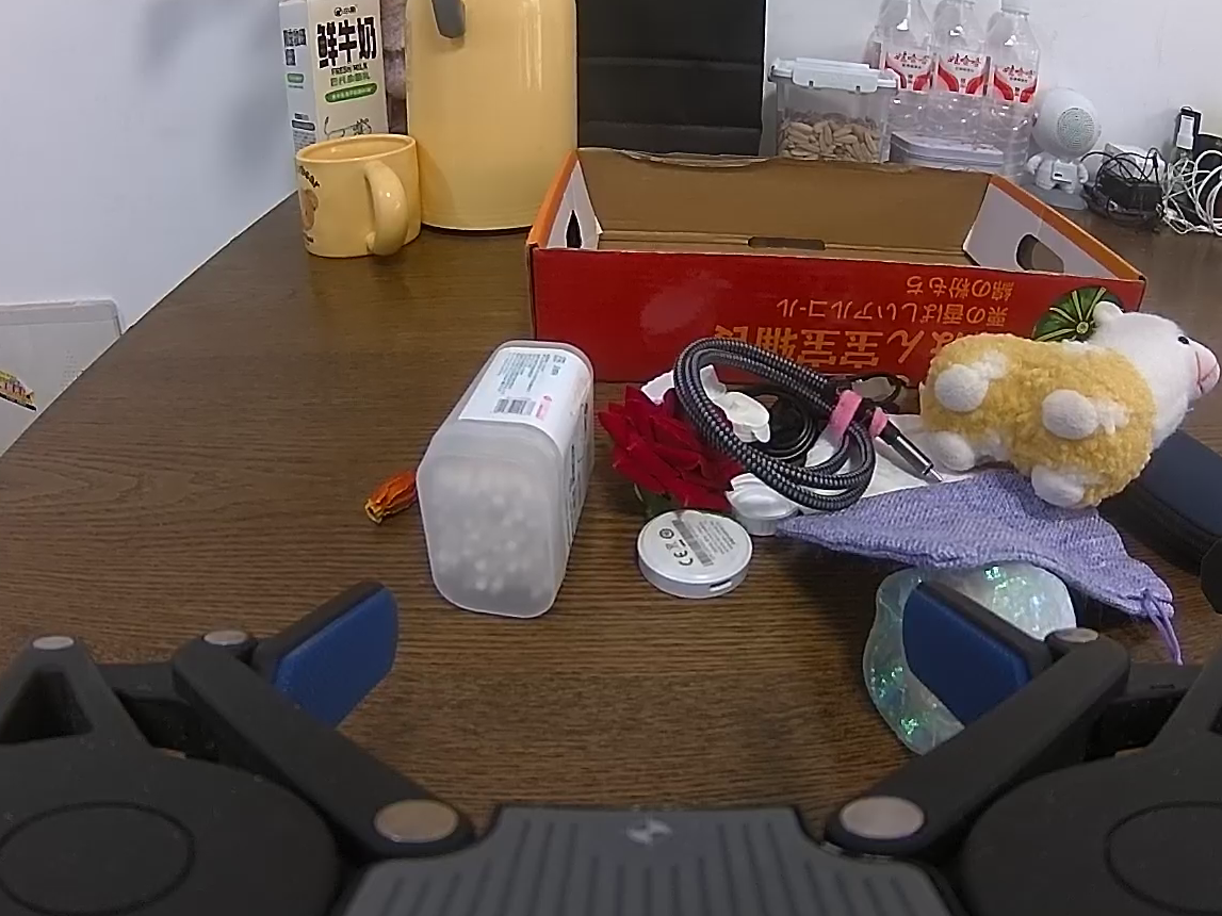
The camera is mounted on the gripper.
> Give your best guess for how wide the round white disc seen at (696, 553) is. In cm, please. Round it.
4
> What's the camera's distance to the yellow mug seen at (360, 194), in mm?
526
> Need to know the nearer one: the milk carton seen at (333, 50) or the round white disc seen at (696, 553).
round white disc
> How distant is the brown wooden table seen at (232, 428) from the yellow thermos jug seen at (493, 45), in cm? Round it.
34
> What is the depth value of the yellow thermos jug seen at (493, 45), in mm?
533
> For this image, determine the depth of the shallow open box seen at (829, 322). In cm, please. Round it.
37
